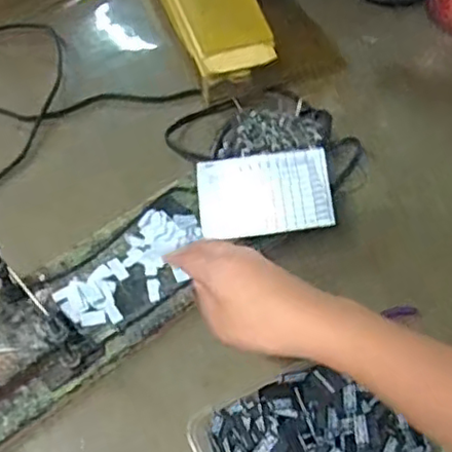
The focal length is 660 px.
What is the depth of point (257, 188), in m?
0.516
